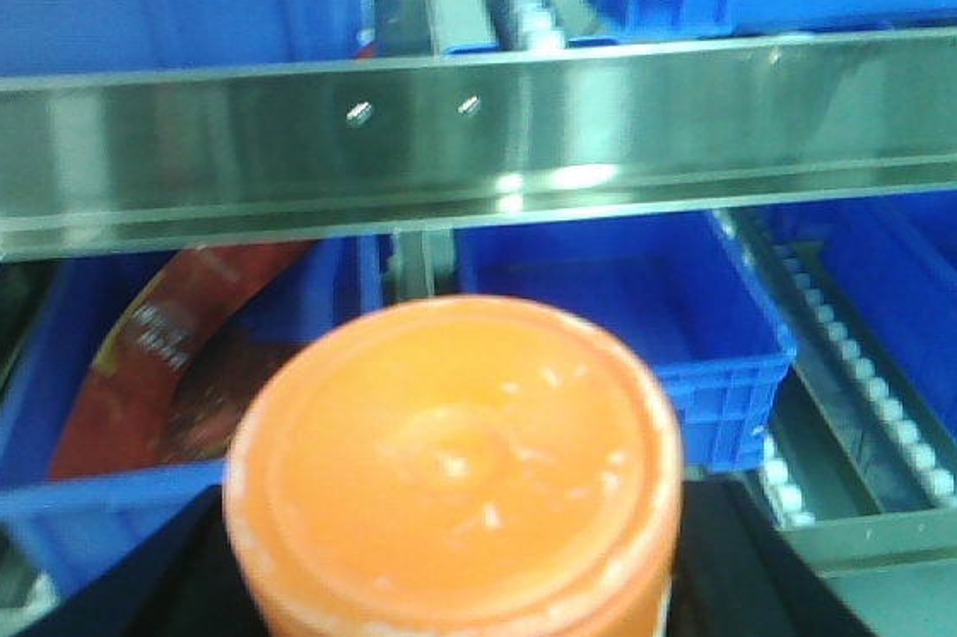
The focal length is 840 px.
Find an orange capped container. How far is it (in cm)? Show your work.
Position in the image: (452, 472)
Edges: (226, 520), (679, 520)
Span in pixels = 679 - 226 = 453 px
True span ≈ 4.7 cm
Depth = focal length * true span / span in pixels = 840 * 4.7 / 453 = 8.7 cm
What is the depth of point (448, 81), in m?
0.404
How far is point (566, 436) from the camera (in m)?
0.091
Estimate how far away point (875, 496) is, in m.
1.260
